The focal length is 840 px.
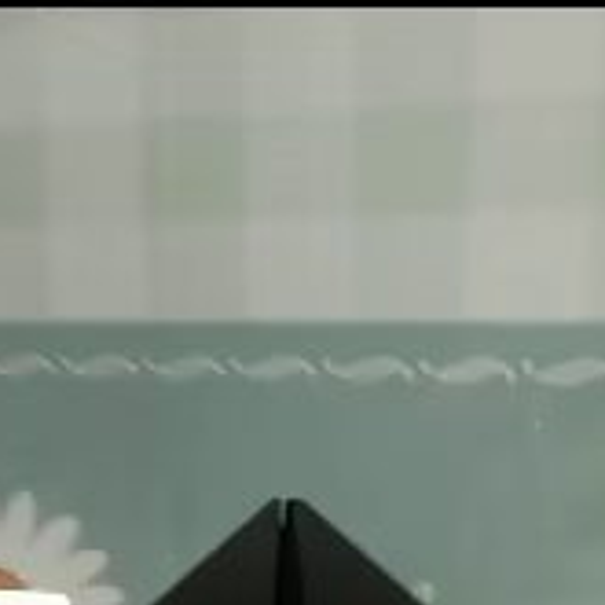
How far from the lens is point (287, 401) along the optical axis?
32.1 cm

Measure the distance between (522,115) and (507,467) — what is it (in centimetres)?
12.5

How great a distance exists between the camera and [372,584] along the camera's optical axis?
14.2 centimetres

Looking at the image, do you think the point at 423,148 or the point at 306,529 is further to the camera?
the point at 423,148

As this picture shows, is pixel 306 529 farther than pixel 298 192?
No

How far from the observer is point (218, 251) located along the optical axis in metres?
0.320

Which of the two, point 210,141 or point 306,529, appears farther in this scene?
point 210,141

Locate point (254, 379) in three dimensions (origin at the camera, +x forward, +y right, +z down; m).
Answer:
(0.322, -0.018, 0.030)

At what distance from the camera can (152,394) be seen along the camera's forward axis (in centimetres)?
33.2

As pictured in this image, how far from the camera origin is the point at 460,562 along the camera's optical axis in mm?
320

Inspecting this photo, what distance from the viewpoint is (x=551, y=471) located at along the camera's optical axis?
1.003ft

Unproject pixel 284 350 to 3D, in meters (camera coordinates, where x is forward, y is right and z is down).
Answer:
(0.319, -0.007, 0.018)

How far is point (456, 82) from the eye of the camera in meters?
0.295

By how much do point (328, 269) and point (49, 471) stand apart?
0.485 feet

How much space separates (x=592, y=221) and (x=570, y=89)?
4.4cm

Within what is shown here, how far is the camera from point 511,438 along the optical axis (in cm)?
30.6

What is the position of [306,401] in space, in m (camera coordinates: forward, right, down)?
(0.319, 0.001, 0.038)

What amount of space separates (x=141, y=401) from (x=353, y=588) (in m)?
0.207

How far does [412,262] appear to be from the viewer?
305mm

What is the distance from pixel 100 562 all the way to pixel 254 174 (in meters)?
0.176

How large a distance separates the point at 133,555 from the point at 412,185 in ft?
0.621
